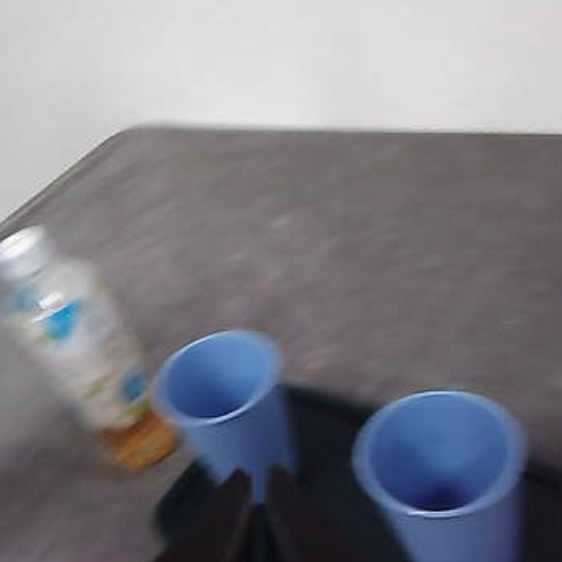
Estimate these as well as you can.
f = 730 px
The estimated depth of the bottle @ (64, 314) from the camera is 47.3 centimetres.
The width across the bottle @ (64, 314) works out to 6.3 centimetres.
